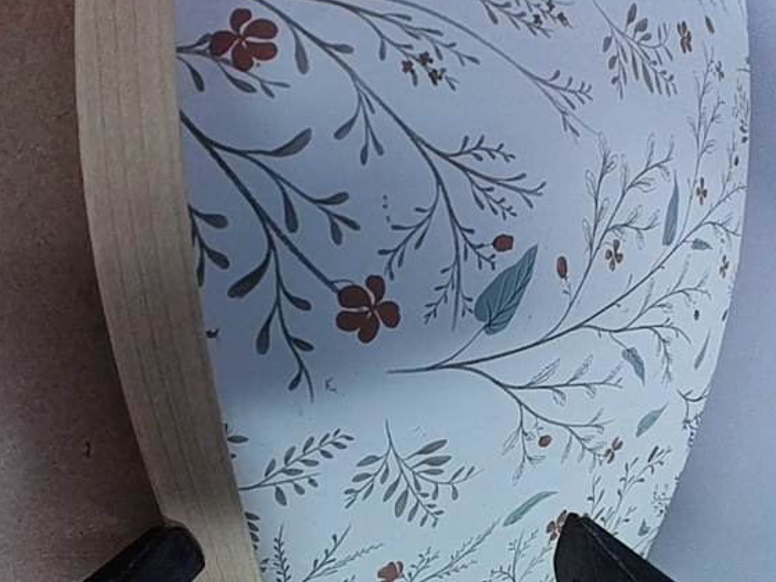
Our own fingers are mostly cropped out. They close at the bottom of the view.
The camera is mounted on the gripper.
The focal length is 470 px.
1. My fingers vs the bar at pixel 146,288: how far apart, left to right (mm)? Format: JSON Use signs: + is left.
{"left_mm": 40}
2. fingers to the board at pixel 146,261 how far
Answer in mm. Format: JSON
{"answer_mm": 75}
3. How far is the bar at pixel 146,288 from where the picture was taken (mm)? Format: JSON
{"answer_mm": 77}
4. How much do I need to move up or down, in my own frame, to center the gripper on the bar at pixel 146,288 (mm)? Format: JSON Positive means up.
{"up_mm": 58}
